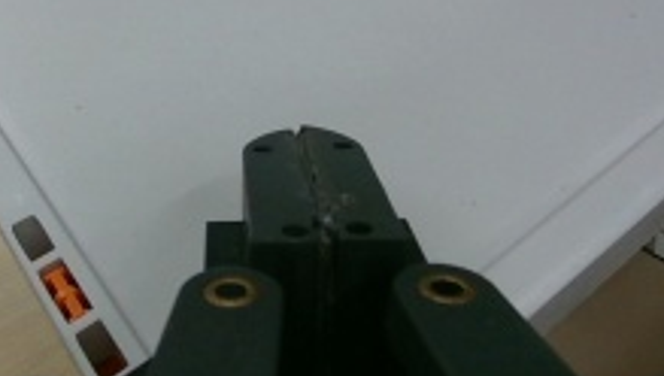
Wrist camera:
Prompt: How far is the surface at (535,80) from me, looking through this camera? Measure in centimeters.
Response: ~13.3 centimeters

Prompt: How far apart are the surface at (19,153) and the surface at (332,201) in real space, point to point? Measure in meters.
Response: ~0.069 meters

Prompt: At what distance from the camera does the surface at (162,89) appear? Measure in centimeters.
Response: ~13.6 centimeters

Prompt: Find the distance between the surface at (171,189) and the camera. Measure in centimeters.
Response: ~11.0 centimeters

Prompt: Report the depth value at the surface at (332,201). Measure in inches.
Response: ~3.2 inches

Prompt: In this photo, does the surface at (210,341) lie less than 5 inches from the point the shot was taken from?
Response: yep

